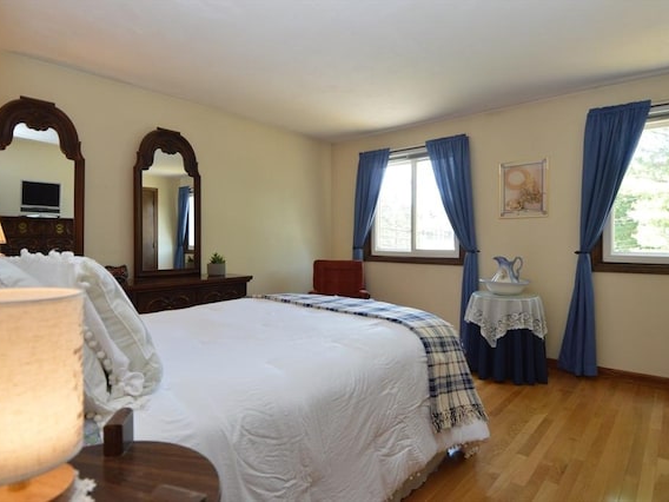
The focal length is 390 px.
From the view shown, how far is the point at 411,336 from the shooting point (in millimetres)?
1908

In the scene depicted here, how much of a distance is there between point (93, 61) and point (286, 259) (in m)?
2.72

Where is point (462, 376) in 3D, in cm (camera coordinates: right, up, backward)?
(65, -64, -196)

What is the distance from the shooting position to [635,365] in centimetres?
325

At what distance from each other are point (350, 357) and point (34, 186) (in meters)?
2.76

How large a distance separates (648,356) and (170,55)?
4.50 meters

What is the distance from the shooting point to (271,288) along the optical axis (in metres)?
4.66

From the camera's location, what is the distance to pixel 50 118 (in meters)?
2.92

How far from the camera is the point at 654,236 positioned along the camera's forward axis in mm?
3229

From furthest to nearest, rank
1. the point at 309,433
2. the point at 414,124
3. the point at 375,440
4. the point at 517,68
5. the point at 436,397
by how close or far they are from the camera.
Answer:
the point at 414,124 > the point at 517,68 > the point at 436,397 > the point at 375,440 > the point at 309,433

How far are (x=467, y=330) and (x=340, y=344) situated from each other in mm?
2414

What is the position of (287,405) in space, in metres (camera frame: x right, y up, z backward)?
(-0.15, -0.49, -1.23)

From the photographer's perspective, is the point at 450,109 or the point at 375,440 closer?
the point at 375,440

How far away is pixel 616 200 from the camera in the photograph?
3372 millimetres

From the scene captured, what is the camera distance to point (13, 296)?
663 mm

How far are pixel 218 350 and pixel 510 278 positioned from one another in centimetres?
283

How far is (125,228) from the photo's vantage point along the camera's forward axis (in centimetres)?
337

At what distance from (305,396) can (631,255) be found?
3.37 m

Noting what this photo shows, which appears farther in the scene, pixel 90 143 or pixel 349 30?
pixel 90 143

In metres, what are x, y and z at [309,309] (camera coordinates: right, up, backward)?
(-0.16, -0.38, -2.50)

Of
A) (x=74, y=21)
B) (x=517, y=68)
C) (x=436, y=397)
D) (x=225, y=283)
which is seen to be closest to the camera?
(x=436, y=397)

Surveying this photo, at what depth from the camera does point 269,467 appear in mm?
1127

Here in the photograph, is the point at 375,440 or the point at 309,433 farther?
the point at 375,440
